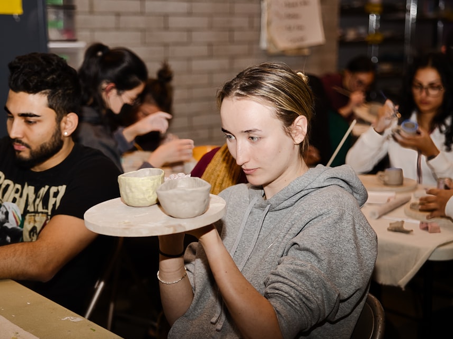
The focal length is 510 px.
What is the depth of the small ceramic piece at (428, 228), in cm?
184.2
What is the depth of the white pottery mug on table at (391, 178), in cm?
234.2
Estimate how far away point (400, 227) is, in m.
1.865
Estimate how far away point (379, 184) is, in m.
2.375
